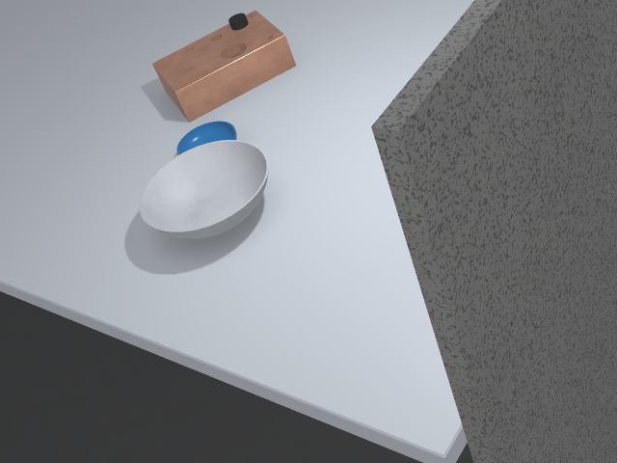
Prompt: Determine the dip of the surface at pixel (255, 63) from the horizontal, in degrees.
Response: 90 degrees

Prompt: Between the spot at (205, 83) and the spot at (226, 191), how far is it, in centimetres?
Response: 24 cm

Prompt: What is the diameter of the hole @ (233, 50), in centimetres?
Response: 4 cm

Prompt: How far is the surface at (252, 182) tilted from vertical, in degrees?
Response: 50 degrees

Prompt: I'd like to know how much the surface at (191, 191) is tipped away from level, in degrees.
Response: 38 degrees

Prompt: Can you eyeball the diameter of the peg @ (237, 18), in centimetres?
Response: 3 cm

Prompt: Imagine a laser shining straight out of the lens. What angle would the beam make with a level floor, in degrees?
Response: 40 degrees

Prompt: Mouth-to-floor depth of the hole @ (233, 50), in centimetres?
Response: 2 cm

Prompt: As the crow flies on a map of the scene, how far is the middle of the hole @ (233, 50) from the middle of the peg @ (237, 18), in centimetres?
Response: 8 cm

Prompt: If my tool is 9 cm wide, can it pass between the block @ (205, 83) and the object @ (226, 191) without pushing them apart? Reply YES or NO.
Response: YES

